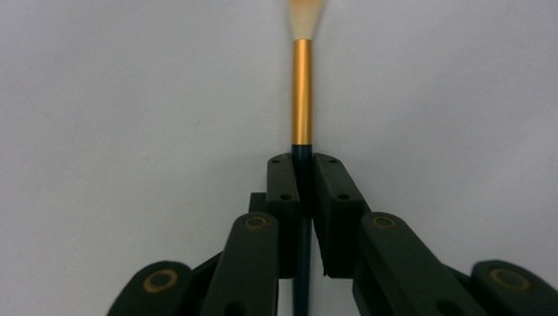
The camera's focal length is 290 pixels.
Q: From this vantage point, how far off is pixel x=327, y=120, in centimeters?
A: 10.8
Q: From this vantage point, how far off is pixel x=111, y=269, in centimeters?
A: 11.8
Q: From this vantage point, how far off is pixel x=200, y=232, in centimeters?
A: 11.6
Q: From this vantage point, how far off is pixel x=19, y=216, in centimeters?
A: 11.5
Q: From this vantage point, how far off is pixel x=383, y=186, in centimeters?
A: 11.2
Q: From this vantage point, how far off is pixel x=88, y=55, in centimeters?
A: 10.4
